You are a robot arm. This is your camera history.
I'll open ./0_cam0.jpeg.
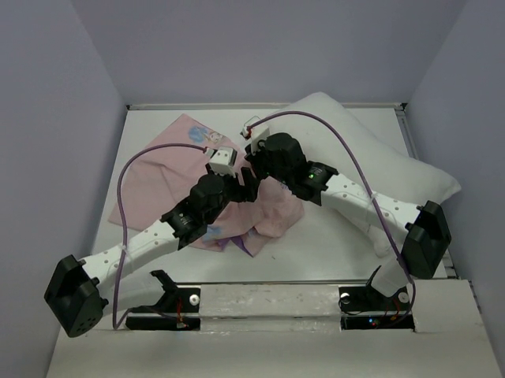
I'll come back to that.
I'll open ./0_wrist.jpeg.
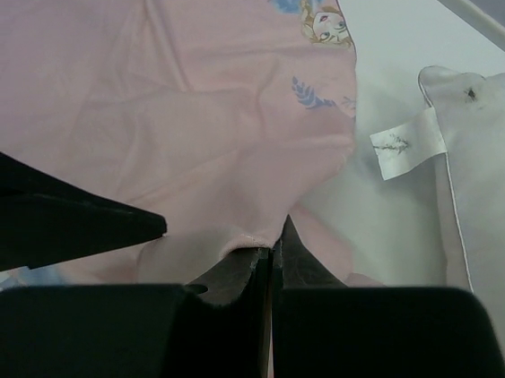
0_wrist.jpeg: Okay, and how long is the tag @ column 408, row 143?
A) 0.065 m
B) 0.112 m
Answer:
A
